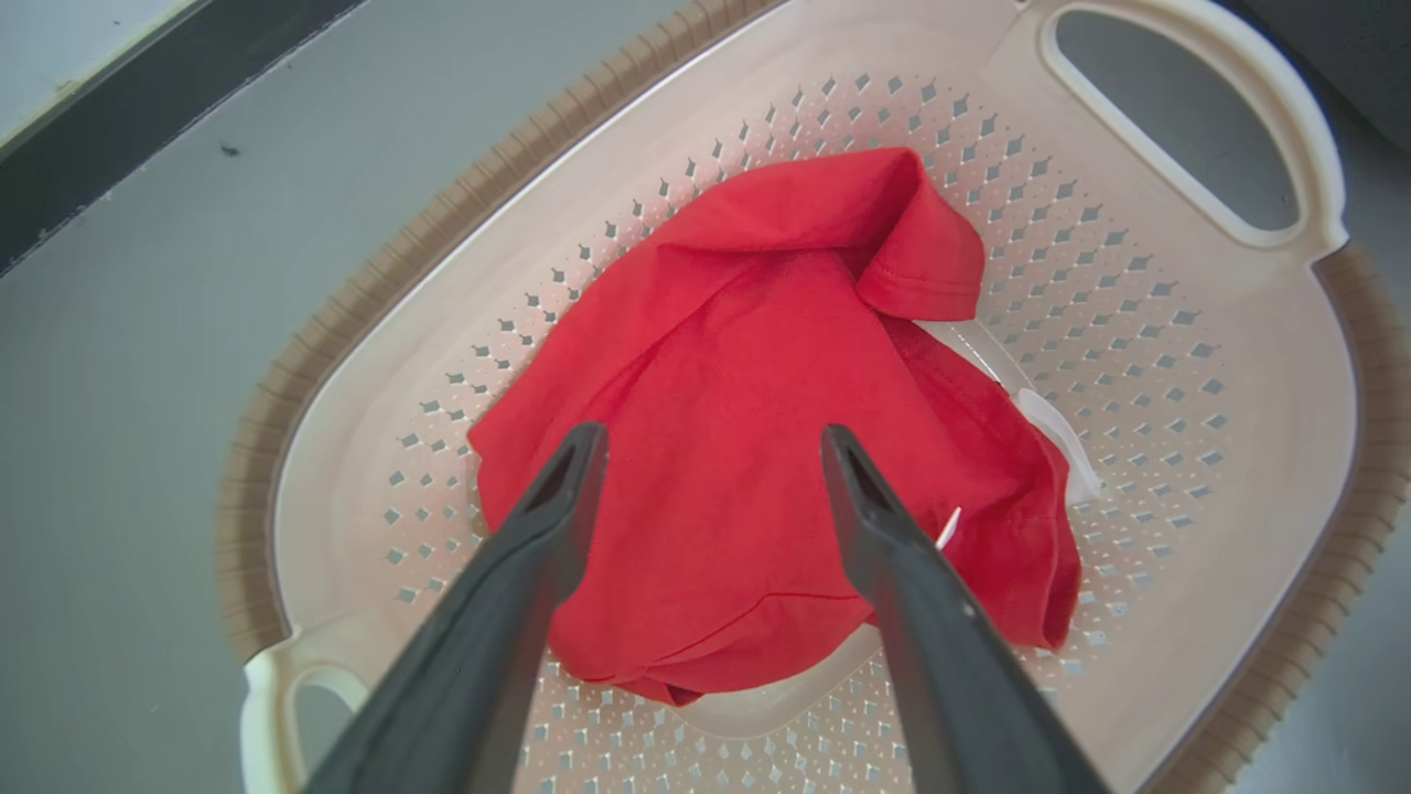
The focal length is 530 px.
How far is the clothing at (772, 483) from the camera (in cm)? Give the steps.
Physical size ≈ 19.0 cm
Endpoints: (726, 180), (801, 670)
Size in pixels = √((801 − 726)² + (670 − 180)²) = 496 px
Distance from the camera = focal length × physical size ÷ size in pixels = 530 × 19.0 ÷ 496 = 20.3 cm
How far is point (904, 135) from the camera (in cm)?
20.4
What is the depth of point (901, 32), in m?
0.17
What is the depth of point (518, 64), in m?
0.30
